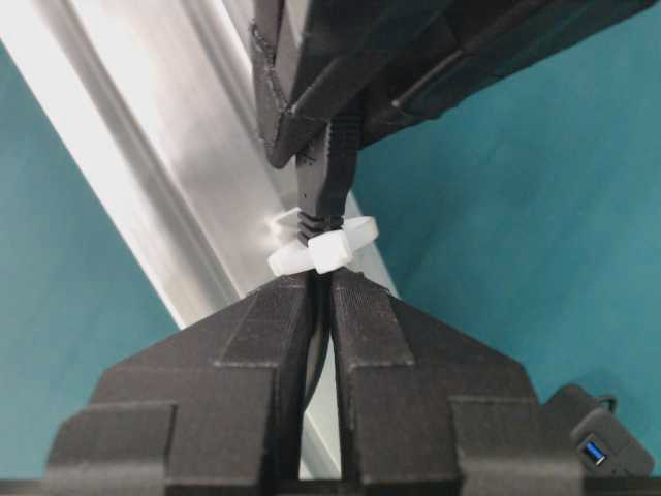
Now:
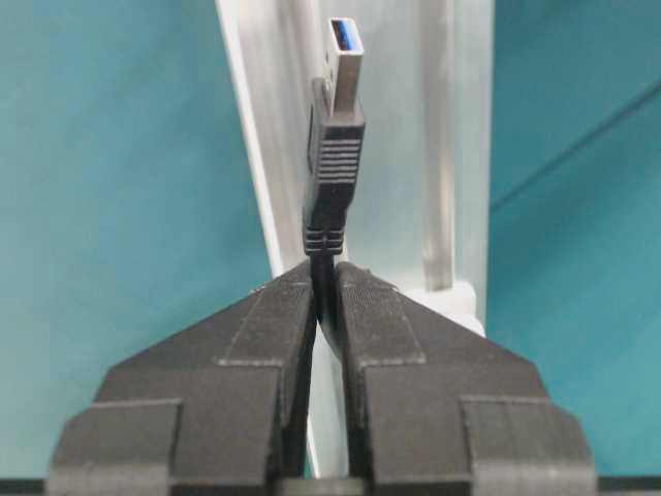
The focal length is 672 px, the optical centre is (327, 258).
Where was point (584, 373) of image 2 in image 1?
[522, 277]
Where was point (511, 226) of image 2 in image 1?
hidden
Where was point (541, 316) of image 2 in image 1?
[439, 223]
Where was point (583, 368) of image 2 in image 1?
[517, 271]
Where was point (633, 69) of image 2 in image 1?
out of view
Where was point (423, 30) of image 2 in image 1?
out of view
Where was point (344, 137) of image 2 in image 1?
moved
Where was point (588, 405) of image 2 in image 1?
[548, 315]
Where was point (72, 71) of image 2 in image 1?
out of view
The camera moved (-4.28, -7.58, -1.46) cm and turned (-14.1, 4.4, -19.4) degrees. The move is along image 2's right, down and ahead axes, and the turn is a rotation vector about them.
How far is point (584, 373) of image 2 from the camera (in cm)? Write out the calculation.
Same point in image 1: (522, 277)
Lens distortion: small
With the camera's turn undone = (522, 277) rotated by (14.1, -4.4, 19.4) degrees = (480, 169)
Shift in y = 169 - 373 = -204 px
Pixels from centre = 169 - 258 = -89 px
Depth = (focal length * move down - pixels from centre * move ahead) / shift = (672 * (-7.58) - (-89) * (-1.46)) / (-204) = (-5093.76 - 129.94) / (-204) = -5223.7 / (-204) = 25.6 cm
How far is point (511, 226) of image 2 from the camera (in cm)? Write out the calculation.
Same point in image 1: hidden, so can't triangulate
Estimated depth: about 21.0 cm
